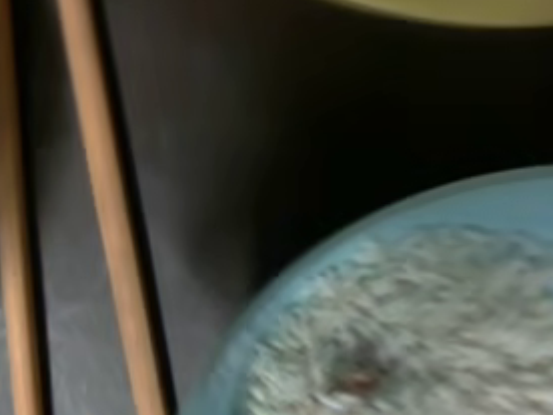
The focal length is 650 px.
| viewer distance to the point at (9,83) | 14 cm |
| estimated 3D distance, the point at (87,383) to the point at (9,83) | 7 cm |
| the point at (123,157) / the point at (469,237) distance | 7 cm |
